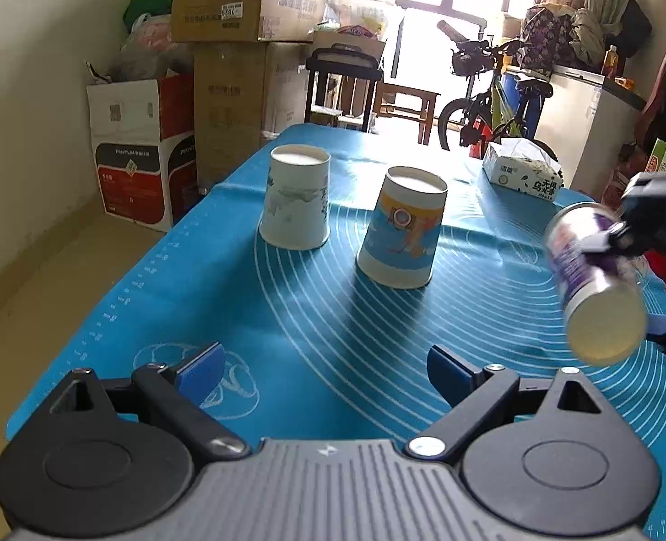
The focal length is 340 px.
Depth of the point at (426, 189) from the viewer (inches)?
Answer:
9.2 inches
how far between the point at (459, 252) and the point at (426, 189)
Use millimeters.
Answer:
117 millimeters
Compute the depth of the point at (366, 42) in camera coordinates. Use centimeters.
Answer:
72.2 centimeters
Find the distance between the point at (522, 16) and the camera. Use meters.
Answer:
1.781 meters
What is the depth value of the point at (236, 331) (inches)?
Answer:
8.4 inches
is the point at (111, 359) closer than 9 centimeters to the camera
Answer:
Nope
